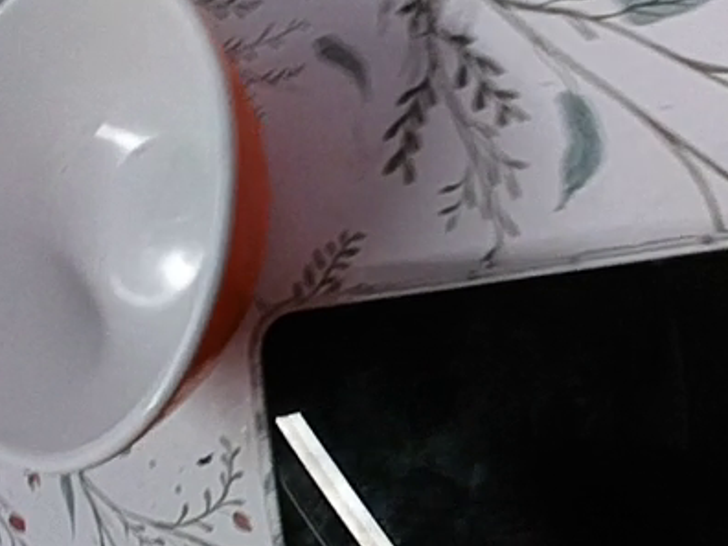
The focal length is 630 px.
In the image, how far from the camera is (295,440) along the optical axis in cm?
14.6

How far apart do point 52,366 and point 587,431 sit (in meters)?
0.135

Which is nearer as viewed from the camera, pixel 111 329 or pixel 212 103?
pixel 212 103

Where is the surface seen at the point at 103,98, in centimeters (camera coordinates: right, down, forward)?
(-7.3, -4.9, 16.1)

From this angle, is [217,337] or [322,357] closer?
[217,337]

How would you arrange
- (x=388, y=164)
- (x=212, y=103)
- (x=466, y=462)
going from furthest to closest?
(x=388, y=164) → (x=466, y=462) → (x=212, y=103)

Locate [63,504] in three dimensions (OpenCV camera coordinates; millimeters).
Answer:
(-105, 80, 191)

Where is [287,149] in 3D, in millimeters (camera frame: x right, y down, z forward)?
(-20, -33, 163)

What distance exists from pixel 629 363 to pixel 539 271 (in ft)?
0.099

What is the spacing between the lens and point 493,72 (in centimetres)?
14.4

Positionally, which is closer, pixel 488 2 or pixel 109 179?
pixel 488 2

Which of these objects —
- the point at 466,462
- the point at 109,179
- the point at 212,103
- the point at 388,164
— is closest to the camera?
the point at 212,103

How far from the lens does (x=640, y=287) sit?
119mm

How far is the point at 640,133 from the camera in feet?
0.427

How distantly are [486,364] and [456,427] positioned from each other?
0.015 m

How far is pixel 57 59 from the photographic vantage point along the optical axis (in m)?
0.148

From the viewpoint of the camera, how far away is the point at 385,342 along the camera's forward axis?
139 mm

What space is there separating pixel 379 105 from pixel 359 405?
7.4 centimetres

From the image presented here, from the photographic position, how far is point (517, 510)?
0.125 metres

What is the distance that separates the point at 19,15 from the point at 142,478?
137 millimetres

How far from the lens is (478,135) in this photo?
0.144 m

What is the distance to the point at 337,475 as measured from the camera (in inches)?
5.57

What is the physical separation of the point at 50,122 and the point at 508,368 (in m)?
0.140
